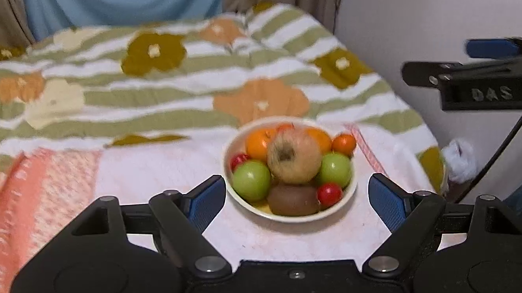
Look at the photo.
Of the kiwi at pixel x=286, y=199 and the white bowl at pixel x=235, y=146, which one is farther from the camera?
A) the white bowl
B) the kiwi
A
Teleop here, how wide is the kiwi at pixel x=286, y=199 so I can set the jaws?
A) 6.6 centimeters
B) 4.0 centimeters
B
